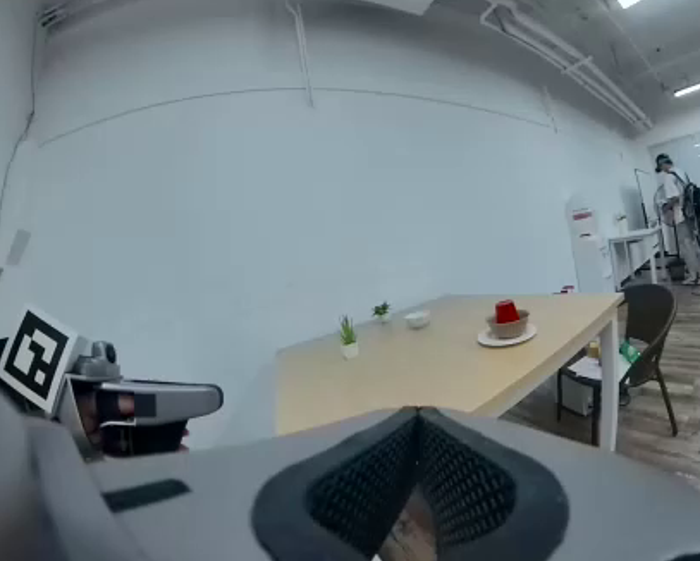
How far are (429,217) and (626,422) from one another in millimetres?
1610

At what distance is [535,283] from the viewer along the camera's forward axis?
1.786m

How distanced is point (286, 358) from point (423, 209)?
1152 millimetres

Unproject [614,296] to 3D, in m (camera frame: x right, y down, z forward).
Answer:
(0.802, 0.051, 0.532)

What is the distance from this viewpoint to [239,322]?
4.116ft

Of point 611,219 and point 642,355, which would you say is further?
point 611,219

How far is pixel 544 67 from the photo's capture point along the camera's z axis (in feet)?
6.991

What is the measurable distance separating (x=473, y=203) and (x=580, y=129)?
263.2 centimetres

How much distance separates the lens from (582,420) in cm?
87.8

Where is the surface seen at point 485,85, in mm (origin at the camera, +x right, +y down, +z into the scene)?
(1113, -1800, 1796)

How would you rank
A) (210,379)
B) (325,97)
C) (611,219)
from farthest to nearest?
(611,219), (325,97), (210,379)

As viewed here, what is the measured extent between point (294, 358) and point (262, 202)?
0.788 metres

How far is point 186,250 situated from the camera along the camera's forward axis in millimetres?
1212

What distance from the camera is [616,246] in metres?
2.308

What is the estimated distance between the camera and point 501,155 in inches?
69.85

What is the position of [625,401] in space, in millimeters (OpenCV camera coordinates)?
(1410, 676, 802)

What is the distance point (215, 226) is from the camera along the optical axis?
1252mm

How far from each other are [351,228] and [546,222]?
1822 mm

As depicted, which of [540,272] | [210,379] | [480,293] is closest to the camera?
[210,379]

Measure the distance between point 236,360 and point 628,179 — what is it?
5914 mm

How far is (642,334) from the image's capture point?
669mm

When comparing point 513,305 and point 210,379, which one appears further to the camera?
point 210,379

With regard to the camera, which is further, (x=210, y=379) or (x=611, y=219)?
(x=611, y=219)
